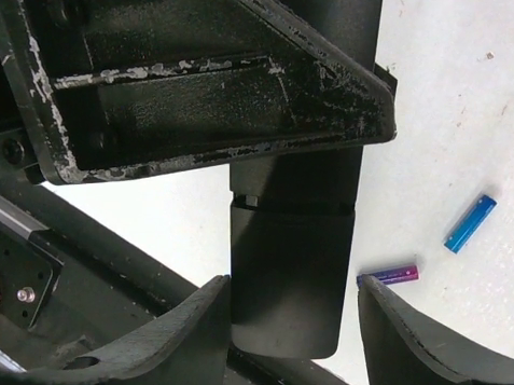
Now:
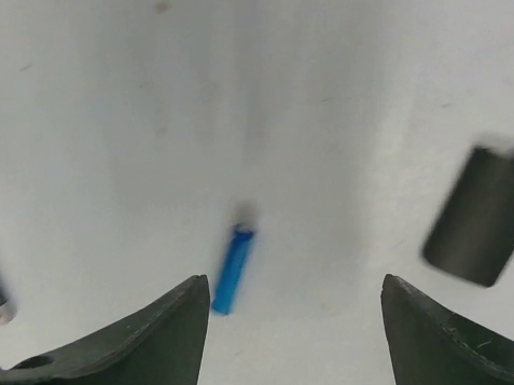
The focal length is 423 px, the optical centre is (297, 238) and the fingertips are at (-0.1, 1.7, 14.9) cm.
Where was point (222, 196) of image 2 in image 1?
[479, 174]
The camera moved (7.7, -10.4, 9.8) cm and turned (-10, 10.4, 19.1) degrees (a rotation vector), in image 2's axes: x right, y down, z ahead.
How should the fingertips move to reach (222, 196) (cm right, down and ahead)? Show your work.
Match in image 1: (479, 174)
Lens distortion: small
With the camera's turn undone = (479, 174) rotated by (10, -10.4, -19.1) degrees = (360, 58)
Parallax in x = 360 - 222 = 138 px
Pixels from centre = 360 - 297 = 63 px
Depth = (focal length * move right - pixels from centre * move ahead) / parallax = (423 * 7.7 - 63 * 9.8) / 138 = (3257.1 - 617.4) / 138 = 2639.7 / 138 = 19.1 cm
Right of the camera = (x - centre x) * depth / focal length = (222 - 297) * 19.1 / 423 = -3.4 cm
Down from the camera = (y - centre y) * depth / focal length = (196 - 238) * 19.1 / 423 = -1.9 cm
From the fingertips = (right, down, depth) - fingertips = (-3.4, -1.9, 19.1) - (-0.1, 1.7, 14.9) = (-3.3, -3.6, 4.2) cm
Is that point where the fingertips would close? no
